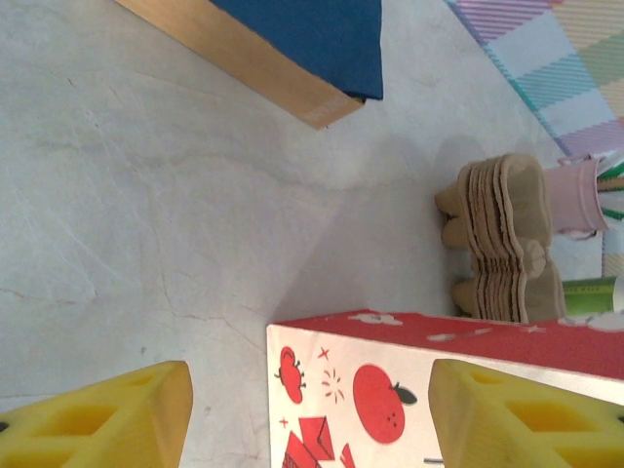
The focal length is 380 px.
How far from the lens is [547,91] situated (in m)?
0.630

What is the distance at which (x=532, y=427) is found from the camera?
7.0cm

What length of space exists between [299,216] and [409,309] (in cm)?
15.9

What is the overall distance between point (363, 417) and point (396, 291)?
0.189 metres

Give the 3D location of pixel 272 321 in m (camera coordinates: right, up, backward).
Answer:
(-0.026, -0.066, -0.293)

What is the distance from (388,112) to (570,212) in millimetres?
259

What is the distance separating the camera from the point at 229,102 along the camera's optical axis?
0.951ft

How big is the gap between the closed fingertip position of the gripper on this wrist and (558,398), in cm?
5.1

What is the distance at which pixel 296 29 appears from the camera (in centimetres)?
28.2

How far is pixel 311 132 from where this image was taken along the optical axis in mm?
336

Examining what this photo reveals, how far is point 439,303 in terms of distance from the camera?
42.1 centimetres

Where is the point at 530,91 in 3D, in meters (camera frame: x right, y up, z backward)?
(0.378, 0.243, -0.638)

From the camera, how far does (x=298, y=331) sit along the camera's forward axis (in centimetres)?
25.4

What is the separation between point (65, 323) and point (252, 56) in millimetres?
205

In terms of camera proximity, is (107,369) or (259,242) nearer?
(107,369)

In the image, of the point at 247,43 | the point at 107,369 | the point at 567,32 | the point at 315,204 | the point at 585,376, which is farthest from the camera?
the point at 567,32

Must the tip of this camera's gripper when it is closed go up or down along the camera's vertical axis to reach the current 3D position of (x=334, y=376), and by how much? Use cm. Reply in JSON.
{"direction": "down", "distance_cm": 4.8}

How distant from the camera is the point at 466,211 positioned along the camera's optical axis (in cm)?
38.0

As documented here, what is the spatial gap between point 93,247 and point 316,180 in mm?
181

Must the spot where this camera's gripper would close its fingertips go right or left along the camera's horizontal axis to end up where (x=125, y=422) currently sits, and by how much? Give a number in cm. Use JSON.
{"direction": "left", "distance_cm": 3.1}

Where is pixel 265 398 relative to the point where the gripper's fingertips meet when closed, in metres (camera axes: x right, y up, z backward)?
(-0.031, -0.085, -0.189)

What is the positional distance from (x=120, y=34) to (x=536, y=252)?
1.330 feet

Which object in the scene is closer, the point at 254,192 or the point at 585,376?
the point at 585,376

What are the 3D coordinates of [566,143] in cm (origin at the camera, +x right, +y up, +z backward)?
(50.1, 17.6, -73.0)

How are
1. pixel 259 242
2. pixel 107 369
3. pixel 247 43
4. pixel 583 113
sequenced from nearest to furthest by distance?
pixel 107 369
pixel 247 43
pixel 259 242
pixel 583 113

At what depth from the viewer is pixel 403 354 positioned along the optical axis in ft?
0.610
